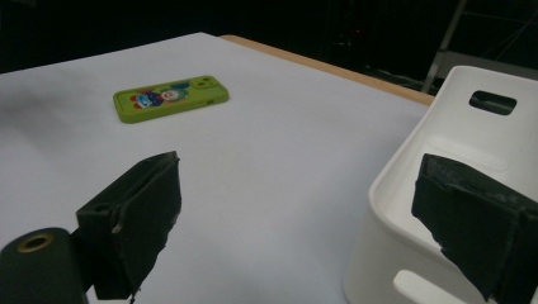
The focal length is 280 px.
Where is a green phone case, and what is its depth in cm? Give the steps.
Location: (151, 101)
Edges: (116, 108), (225, 88)
Size in pixels = √((225 − 116)² + (108 − 88)²) = 111 px
True size ≈ 14.9 cm
Distance = focal length × true size / size in pixels = 280 × 14.9 / 111 = 37.6 cm
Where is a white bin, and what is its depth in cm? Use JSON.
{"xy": [391, 264], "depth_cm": 13.6}
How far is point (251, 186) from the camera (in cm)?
27.3
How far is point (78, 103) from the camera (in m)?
0.386
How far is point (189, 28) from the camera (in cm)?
140.7
